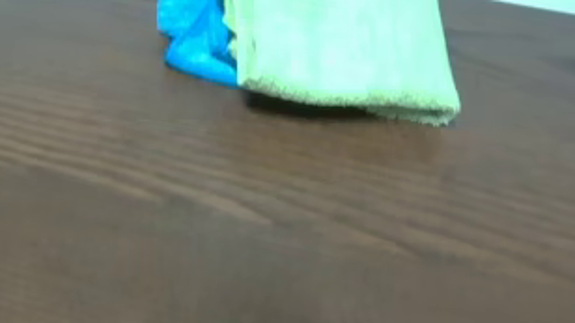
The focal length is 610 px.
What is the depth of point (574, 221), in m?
0.346
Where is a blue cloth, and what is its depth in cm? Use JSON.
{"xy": [189, 4], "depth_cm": 42.6}
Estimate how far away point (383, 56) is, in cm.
37.7
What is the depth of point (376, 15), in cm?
38.9
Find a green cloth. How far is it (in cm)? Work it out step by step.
Pixel: (331, 14)
Edge pixels: (225, 10), (444, 47)
Size in the image = sqrt((444 - 225)^2 + (47 - 10)^2) = 222 px
Real size: about 14.3 cm
Depth = focal length * real size / size in the image = 610 * 14.3 / 222 = 39.3 cm
